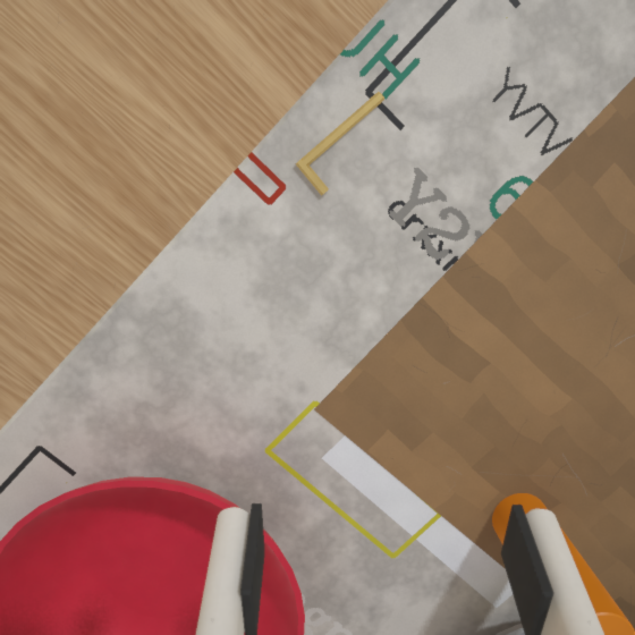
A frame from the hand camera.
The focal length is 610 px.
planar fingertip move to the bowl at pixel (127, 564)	4.3 inches left, then 7.0 inches down.
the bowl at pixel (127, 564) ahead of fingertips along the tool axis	5.0 inches.
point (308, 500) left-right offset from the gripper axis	0.7 inches left.
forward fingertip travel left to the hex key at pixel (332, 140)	7.4 inches.
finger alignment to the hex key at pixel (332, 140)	0.3 inches left, then 0.8 inches up.
